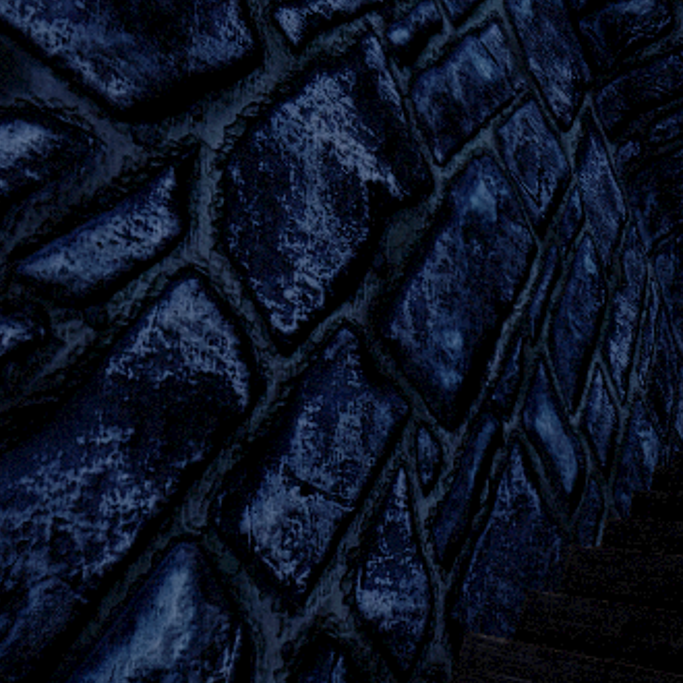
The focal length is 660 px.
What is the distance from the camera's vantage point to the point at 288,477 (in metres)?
1.60

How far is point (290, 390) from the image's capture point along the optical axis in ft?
5.37

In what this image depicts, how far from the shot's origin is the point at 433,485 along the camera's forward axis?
211cm

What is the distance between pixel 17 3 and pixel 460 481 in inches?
72.0

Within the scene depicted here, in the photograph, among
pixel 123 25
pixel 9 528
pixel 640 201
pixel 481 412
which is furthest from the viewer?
pixel 640 201

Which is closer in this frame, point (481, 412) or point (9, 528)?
point (9, 528)

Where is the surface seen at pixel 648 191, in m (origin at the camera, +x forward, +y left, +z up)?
(4.71, -2.08, 1.06)

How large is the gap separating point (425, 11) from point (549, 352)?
1515 mm

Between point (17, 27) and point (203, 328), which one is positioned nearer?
point (17, 27)

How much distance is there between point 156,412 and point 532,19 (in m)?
3.22

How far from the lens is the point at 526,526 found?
2579 mm

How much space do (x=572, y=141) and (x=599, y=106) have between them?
0.78 m

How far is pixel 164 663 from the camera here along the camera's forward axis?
50.7 inches

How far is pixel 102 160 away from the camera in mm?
1245

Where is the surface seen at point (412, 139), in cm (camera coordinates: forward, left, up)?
(228, -24, 71)

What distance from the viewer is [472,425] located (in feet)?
7.73

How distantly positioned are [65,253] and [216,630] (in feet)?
2.62

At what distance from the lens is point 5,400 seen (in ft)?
3.49

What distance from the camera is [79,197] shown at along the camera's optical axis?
1.20m

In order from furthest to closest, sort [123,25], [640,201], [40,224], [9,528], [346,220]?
[640,201] > [346,220] > [123,25] > [40,224] > [9,528]

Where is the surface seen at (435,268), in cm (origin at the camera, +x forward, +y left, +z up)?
(229, -31, 26)

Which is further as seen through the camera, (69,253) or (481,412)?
(481,412)

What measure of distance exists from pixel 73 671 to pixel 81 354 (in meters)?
0.51
